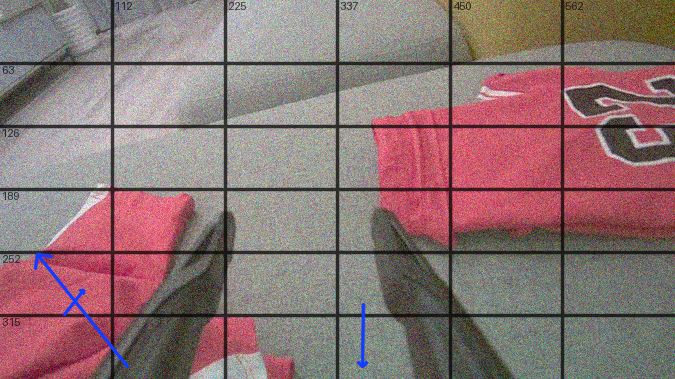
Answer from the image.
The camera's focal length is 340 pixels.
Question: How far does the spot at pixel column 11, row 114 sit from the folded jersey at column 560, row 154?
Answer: 2.973 m

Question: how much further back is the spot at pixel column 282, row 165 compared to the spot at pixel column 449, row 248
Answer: 0.093 m

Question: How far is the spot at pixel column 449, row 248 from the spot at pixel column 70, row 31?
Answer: 3.689 m

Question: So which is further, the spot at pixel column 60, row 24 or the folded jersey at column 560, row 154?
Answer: the spot at pixel column 60, row 24

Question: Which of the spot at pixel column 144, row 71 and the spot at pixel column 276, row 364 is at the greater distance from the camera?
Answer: the spot at pixel column 144, row 71

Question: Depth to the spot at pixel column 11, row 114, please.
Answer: 2.012 m

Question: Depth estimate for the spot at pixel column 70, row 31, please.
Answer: 2.660 m

